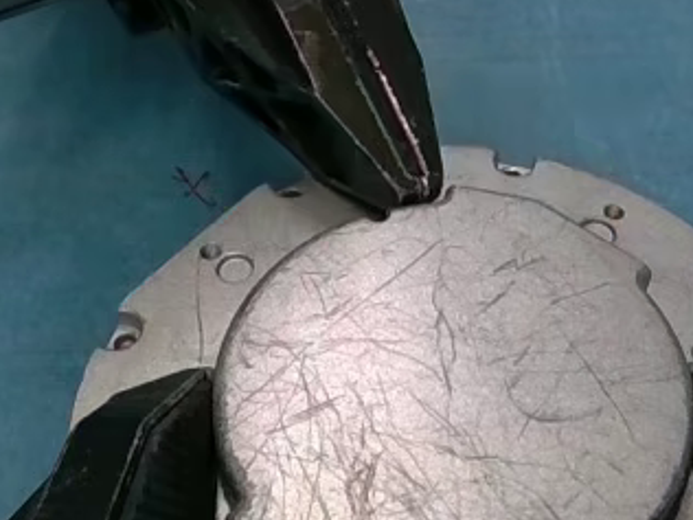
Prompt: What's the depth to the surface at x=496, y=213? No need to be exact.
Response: ~4 inches

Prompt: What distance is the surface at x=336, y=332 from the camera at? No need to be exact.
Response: ~4 inches

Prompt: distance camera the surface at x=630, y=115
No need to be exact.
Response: ~8 inches

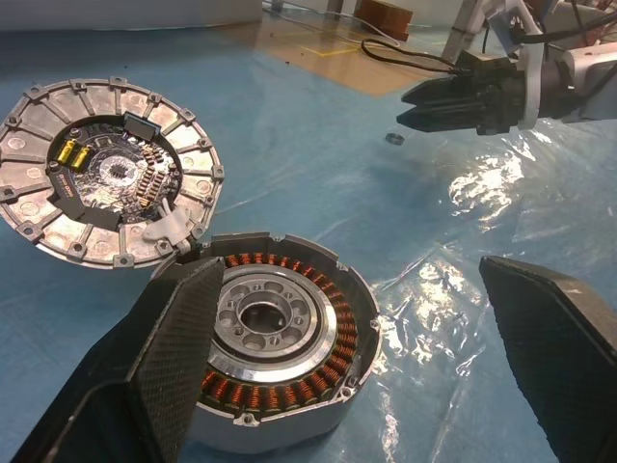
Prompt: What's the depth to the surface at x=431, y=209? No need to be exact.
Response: ~13 inches

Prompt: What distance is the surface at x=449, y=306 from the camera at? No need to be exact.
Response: ~9 inches

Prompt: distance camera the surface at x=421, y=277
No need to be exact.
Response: ~10 inches

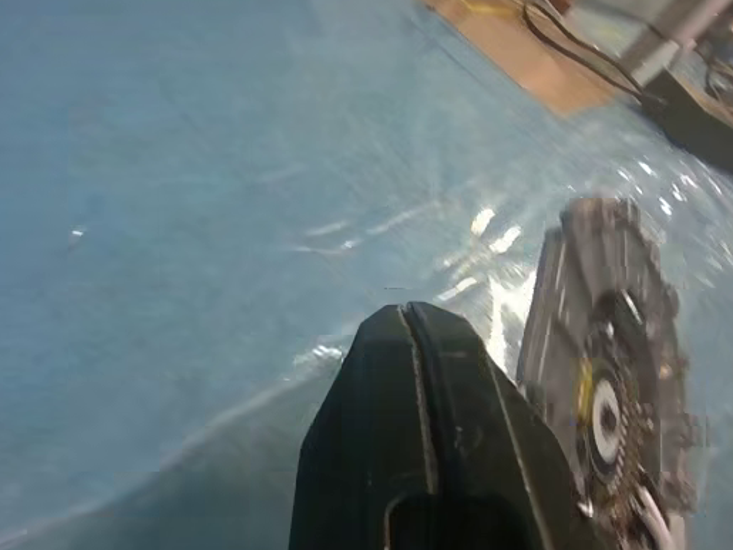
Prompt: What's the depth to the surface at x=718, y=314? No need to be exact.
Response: ~15 inches

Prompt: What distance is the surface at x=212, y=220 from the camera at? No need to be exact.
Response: ~8 inches

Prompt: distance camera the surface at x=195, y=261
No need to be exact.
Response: ~7 inches

